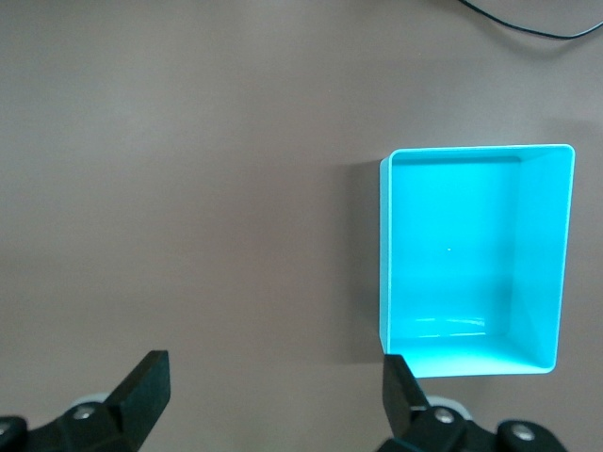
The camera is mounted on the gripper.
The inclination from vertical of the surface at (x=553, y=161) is 7°.
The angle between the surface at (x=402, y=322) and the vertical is 90°.
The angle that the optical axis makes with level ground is 81°.
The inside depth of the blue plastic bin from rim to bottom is 9 cm.
